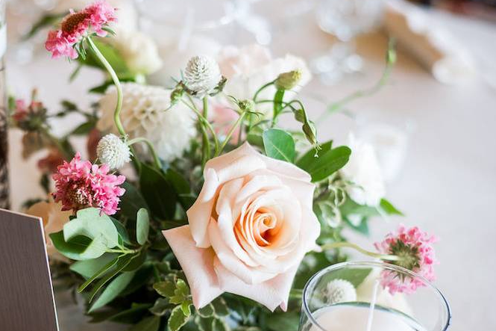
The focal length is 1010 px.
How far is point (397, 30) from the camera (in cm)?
125.9
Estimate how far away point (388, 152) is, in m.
1.00
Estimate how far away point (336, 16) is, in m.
1.23
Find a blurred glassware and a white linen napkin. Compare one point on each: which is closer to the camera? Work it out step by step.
Blurred glassware: at (186, 25), depth ≈ 85.2 cm
White linen napkin: at (428, 42), depth ≈ 120.2 cm
Depths: 85.2 < 120.2
Closer: blurred glassware
